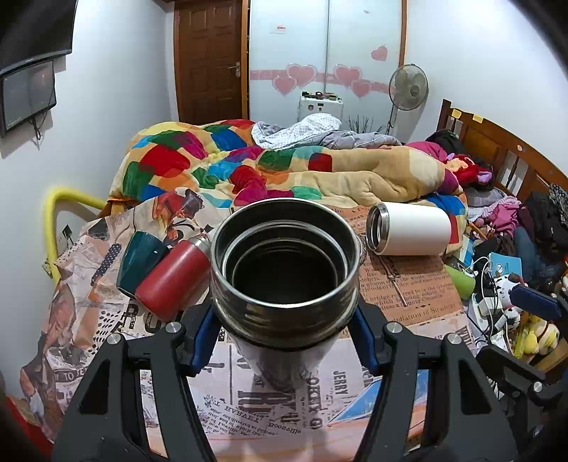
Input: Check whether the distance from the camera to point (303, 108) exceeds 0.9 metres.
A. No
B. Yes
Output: B
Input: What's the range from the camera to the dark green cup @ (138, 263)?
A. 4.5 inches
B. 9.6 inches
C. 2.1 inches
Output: B
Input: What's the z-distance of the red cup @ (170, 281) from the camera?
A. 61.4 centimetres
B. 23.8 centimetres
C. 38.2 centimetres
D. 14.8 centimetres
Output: B
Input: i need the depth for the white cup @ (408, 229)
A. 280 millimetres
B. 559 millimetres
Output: A
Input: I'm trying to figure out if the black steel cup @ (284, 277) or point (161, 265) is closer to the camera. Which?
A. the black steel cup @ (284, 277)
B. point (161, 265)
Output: A
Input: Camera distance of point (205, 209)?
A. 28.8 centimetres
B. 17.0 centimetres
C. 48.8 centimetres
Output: C
